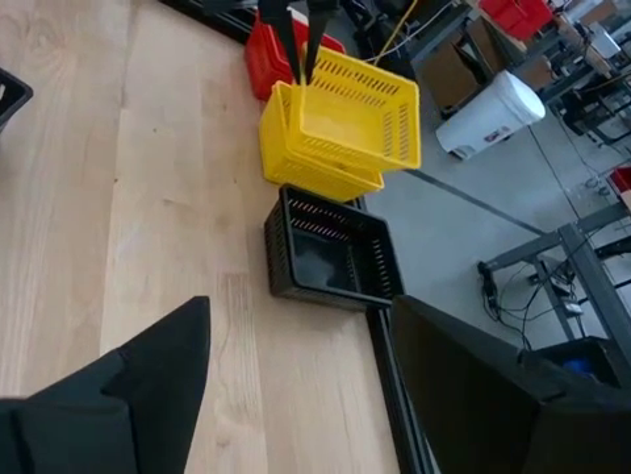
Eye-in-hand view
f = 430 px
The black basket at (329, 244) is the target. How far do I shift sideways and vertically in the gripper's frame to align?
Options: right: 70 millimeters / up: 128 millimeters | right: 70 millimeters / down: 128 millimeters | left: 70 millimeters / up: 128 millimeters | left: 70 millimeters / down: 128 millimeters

right: 70 millimeters / down: 128 millimeters

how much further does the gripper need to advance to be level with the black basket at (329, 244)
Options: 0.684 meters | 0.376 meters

0.376 meters

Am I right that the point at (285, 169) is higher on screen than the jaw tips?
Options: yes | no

yes

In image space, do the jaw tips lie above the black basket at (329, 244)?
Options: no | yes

no

